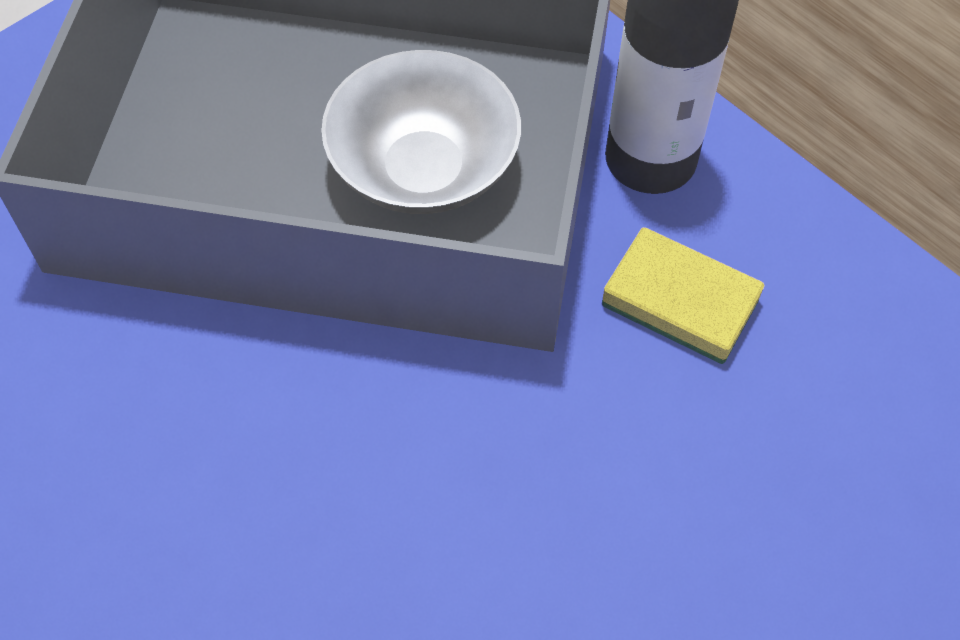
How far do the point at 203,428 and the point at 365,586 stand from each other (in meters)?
0.169

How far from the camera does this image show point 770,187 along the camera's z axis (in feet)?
3.320

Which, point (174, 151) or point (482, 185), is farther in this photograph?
point (174, 151)

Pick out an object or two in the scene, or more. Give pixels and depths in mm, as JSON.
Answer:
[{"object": "sponge", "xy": [682, 295], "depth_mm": 931}]

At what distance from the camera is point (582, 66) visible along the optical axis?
107.1cm

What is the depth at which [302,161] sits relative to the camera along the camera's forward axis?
40.13 inches

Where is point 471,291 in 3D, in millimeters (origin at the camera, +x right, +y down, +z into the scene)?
(-6, -20, 880)

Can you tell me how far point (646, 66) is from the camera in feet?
2.913

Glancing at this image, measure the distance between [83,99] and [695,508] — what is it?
1.843 ft

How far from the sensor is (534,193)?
3.294 ft

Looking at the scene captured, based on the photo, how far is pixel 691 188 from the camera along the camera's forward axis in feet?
3.317

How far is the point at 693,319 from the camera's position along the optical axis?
921mm

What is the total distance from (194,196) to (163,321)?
0.114 metres

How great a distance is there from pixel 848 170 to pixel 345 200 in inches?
28.11

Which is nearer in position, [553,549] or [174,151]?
[553,549]

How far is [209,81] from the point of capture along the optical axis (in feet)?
3.482

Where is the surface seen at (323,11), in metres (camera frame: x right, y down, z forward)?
(-0.136, -0.269, 1.090)

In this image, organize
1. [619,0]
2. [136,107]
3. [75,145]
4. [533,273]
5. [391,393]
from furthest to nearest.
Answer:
[619,0] > [136,107] > [75,145] > [391,393] > [533,273]
